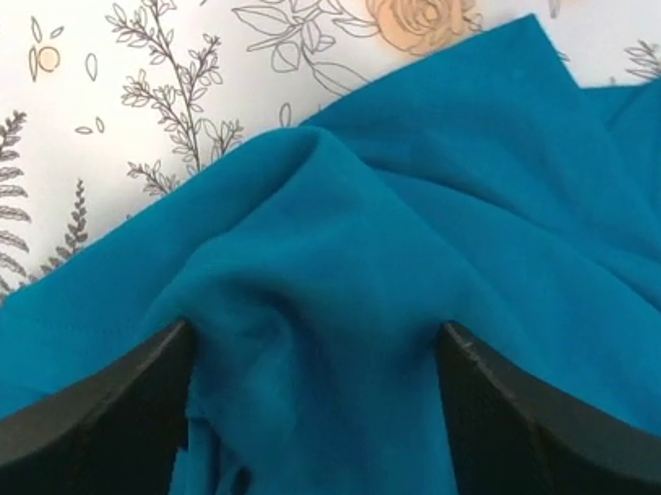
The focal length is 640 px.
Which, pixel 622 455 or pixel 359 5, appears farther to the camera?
pixel 359 5

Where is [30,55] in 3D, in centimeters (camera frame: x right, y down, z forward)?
(-9.4, -6.0, 19.6)

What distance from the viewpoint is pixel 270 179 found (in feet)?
0.533

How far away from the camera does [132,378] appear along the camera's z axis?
0.105m

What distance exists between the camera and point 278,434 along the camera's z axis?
0.151 m

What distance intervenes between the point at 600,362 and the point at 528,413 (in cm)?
8.4

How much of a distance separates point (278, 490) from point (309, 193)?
0.237 ft

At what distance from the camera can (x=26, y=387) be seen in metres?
0.177

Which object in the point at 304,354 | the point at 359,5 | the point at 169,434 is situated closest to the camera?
the point at 169,434

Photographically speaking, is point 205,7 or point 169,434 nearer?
point 169,434

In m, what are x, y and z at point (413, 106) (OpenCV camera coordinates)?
(0.023, -0.040, 0.181)

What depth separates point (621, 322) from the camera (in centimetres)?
16.5

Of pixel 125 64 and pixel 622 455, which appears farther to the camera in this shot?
pixel 125 64

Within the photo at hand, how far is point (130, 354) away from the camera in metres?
0.120

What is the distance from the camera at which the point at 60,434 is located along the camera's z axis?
81mm

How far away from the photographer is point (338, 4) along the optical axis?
0.189 metres

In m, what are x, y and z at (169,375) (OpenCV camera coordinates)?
(-0.032, 0.026, 0.128)

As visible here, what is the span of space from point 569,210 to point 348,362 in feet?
0.264

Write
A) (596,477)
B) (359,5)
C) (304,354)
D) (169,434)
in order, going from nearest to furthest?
(596,477) → (169,434) → (304,354) → (359,5)

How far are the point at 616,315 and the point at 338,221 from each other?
78mm

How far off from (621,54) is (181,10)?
13.1cm

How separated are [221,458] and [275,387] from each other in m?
0.028

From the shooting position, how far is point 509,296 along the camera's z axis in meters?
0.168
